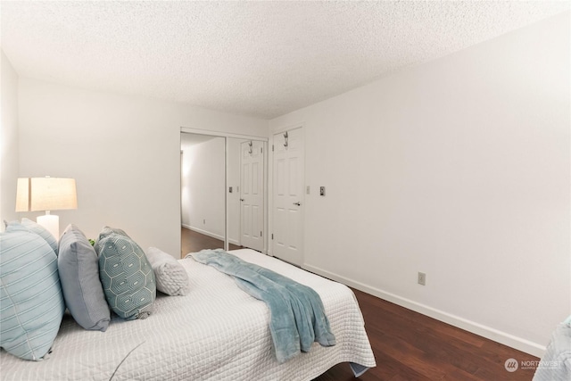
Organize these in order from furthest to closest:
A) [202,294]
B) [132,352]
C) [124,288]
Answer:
[202,294], [124,288], [132,352]

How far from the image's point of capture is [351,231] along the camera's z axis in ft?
11.0

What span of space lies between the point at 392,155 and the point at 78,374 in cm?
287

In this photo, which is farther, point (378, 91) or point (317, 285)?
point (378, 91)

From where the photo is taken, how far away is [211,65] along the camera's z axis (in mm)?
2682

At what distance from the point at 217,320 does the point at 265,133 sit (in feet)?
12.4

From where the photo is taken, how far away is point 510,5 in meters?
1.79

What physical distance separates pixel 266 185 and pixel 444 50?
3.11 m

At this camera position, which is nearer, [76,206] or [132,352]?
[132,352]

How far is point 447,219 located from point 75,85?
4195mm

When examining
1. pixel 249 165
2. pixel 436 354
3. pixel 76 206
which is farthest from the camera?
pixel 249 165

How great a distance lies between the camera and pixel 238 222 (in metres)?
4.78

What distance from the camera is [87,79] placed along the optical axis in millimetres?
3031

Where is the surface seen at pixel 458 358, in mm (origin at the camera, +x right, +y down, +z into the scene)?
(1219, 1184, 1961)

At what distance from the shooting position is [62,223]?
3221 millimetres

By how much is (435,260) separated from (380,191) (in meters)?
0.86

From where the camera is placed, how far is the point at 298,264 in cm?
420

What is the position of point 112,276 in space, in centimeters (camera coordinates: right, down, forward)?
(-83, 41, 134)

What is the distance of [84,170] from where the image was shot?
3297mm

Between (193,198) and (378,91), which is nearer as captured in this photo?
(378,91)

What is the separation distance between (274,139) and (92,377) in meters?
3.99

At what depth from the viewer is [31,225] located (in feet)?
5.10

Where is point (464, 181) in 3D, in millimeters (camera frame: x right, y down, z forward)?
(1522, -76, 2363)
